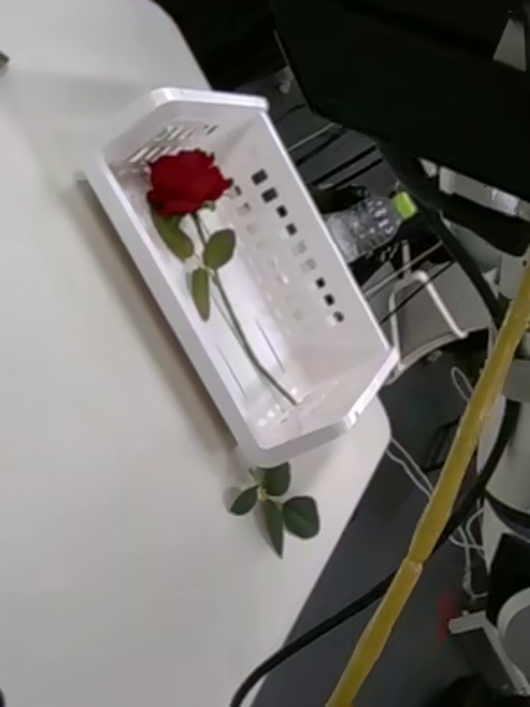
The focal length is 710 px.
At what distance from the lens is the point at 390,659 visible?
7.525ft

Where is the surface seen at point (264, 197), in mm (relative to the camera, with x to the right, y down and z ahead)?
(0, -196, 893)

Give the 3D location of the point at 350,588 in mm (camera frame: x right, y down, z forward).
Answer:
(285, 781, 2322)

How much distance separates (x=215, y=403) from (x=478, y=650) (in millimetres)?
2465

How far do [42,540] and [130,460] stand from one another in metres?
0.118

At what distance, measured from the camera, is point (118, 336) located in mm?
652

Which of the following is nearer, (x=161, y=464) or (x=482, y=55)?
(x=482, y=55)

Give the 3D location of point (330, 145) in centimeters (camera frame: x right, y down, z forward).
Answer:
(32.0, -100.7, 340.6)

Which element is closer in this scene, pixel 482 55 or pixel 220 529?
pixel 482 55

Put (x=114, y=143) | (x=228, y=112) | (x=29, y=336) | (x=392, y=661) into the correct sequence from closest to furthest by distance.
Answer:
(x=29, y=336)
(x=114, y=143)
(x=228, y=112)
(x=392, y=661)

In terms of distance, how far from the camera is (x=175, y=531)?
1.987 ft

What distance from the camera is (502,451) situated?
0.339m

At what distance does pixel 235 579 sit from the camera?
0.644 meters

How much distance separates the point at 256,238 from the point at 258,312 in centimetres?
10.1

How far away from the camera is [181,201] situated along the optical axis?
737mm

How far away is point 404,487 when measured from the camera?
2985mm

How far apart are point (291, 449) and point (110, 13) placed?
59.9cm

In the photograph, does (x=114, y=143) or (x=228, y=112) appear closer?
(x=114, y=143)

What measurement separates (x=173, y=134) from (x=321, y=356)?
32.9 cm

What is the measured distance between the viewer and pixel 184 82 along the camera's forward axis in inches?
39.08

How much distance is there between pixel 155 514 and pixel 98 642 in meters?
0.122

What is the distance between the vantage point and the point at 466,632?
8.897 feet

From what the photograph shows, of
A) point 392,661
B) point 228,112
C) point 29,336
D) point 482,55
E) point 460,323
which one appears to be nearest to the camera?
point 482,55
